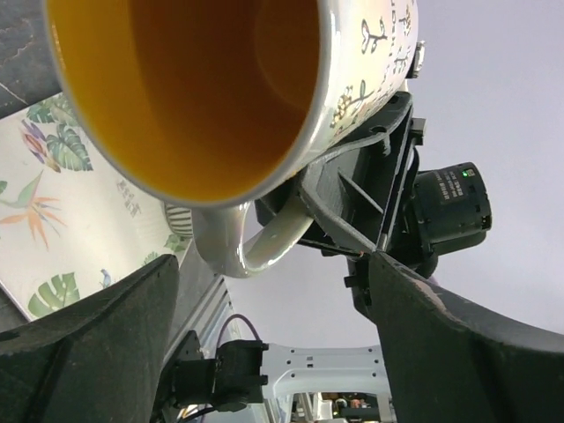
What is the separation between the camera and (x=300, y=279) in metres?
0.838

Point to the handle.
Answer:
(249, 251)

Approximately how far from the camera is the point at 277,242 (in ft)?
0.530

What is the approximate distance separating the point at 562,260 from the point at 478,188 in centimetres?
63.9

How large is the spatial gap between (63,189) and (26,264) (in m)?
0.097

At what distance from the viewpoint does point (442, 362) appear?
82mm

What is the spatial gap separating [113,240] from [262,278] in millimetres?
422

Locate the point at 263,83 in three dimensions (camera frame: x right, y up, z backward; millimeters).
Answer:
(-8, 53, -158)

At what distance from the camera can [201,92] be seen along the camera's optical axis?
13.8 centimetres

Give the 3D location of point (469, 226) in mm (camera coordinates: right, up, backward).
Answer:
(138, -11, -281)

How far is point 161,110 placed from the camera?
4.89 inches

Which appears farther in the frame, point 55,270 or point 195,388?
point 195,388

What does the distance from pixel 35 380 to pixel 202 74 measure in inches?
4.41

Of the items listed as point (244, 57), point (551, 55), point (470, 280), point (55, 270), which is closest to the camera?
point (244, 57)

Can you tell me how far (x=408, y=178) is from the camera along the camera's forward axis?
0.945ft

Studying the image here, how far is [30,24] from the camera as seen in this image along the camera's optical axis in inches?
16.49

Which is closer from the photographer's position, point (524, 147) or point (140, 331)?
point (140, 331)

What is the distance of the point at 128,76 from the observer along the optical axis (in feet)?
0.384
